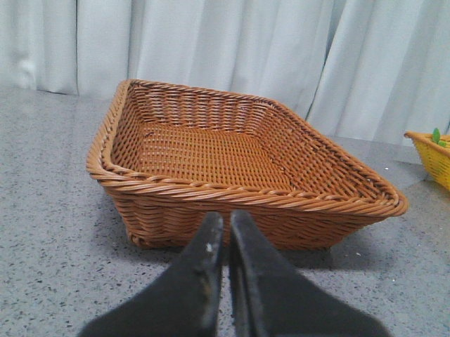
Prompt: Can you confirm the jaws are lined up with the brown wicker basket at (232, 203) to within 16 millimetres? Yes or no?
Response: no

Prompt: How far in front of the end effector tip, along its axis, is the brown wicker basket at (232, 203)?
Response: 10.1 centimetres

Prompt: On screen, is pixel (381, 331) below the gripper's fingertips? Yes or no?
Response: yes

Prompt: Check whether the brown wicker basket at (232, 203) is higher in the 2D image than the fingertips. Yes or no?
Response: yes

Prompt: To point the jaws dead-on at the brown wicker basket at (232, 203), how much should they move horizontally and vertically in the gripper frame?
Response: 0.6 centimetres right, 3.7 centimetres down

